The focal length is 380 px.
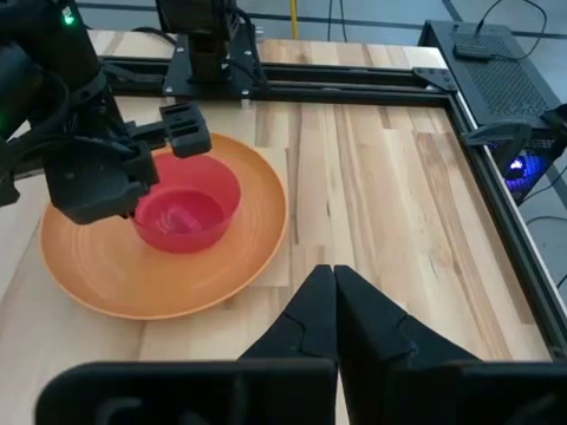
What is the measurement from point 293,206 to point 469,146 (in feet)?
0.869

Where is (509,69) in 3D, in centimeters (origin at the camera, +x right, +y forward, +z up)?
(60.7, 99.9, 38.5)

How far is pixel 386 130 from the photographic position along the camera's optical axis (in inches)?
21.82

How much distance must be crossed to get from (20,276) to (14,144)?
22.3cm

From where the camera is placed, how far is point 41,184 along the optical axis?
0.460 metres

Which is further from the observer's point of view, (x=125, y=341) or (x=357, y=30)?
(x=357, y=30)

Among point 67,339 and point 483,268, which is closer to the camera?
point 67,339

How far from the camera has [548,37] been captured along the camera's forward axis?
104.41 inches

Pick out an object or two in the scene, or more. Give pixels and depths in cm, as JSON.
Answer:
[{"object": "bowl", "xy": [187, 207], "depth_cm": 44.1}]

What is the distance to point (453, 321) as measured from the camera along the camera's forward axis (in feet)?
1.226

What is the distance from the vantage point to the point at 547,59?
2.463 metres

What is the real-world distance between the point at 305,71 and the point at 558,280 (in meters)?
1.349

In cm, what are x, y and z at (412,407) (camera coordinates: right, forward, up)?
(1.8, 5.1, -2.7)

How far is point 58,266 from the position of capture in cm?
36.7

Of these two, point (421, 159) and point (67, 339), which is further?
point (421, 159)

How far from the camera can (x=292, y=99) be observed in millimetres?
581

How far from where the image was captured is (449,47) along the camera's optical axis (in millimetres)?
1054

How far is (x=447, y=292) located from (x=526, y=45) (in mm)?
2912
